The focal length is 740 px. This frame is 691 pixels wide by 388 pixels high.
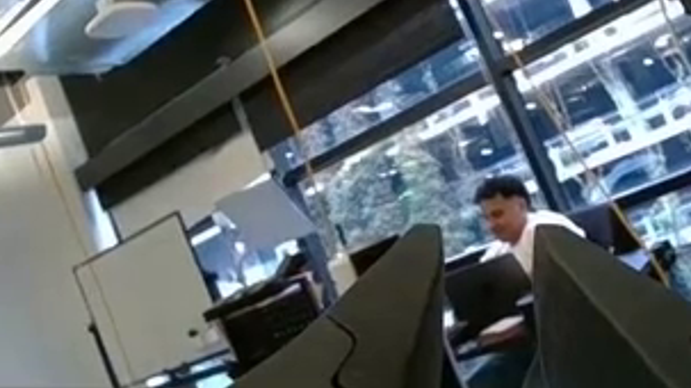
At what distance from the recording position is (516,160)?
335.2 centimetres

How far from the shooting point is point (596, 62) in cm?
312.2

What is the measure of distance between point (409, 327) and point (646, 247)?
2681 millimetres

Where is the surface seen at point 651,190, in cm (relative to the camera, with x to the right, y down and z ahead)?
(132.6, -1.4, 311.8)

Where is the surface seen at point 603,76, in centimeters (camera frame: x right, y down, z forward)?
(112.5, -51.2, 311.8)

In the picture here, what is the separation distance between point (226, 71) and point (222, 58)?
0.08 metres

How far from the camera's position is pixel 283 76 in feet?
12.71

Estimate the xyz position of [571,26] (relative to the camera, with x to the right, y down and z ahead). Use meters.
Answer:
(0.994, -0.737, 3.140)

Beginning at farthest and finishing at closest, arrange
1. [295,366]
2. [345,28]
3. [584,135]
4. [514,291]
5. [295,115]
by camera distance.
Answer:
[295,115]
[345,28]
[584,135]
[514,291]
[295,366]

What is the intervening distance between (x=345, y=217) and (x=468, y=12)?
1237 mm

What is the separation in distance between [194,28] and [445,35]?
1.41m

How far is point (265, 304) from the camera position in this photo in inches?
104.15

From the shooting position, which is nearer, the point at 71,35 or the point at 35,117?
the point at 71,35

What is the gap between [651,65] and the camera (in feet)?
9.89

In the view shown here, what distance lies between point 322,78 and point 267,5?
18.36 inches

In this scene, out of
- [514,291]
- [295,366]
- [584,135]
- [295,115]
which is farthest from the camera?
[295,115]

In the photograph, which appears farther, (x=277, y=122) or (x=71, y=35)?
(x=277, y=122)

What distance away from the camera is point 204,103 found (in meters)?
4.05

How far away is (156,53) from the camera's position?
414.9cm

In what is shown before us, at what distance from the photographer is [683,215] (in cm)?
308.1

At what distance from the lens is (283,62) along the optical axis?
3688 millimetres

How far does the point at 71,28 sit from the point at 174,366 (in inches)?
64.84
